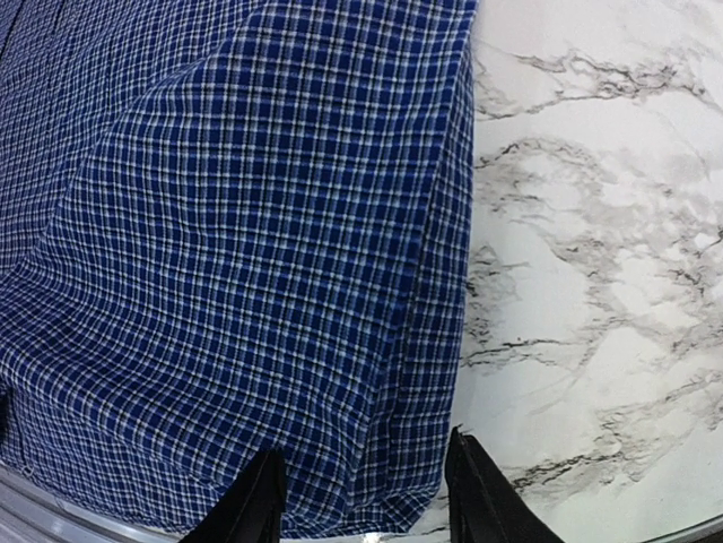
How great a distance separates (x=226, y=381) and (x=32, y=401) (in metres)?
0.136

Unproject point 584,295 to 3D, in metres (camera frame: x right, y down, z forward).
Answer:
(0.084, 0.010, 0.124)

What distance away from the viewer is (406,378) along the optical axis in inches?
4.43

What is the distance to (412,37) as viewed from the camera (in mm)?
118

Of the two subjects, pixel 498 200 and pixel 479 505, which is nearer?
pixel 479 505

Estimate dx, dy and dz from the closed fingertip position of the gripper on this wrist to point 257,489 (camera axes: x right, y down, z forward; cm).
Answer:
(-2.3, 0.0, -1.4)

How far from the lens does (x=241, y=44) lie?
0.319 ft

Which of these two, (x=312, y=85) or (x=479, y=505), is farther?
(x=312, y=85)

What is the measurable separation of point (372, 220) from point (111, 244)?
0.099 meters

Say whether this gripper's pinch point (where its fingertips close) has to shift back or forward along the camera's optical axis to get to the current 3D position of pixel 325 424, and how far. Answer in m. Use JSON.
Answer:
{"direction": "forward", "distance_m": 0.018}

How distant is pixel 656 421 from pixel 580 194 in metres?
0.099

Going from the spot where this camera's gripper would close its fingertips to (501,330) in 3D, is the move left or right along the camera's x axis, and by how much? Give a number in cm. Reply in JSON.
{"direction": "right", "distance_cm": 5.1}

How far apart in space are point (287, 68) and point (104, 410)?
0.408ft

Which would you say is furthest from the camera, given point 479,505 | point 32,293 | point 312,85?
point 32,293

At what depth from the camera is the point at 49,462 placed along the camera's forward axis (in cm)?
15.2

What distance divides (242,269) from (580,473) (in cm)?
15.2

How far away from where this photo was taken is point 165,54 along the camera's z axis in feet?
0.476

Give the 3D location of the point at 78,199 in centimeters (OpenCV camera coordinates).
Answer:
(-10.4, -2.6, 12.1)

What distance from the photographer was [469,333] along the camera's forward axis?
129 millimetres

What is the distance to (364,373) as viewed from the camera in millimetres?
110

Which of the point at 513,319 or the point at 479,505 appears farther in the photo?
the point at 513,319

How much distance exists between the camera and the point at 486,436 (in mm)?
127

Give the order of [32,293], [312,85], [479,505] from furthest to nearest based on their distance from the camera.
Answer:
[32,293]
[312,85]
[479,505]

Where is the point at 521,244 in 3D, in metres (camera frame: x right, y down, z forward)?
(0.059, -0.008, 0.127)

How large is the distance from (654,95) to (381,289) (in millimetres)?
144

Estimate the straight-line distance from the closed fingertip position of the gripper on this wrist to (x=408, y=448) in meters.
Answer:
0.026

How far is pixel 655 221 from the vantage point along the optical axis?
0.120 m
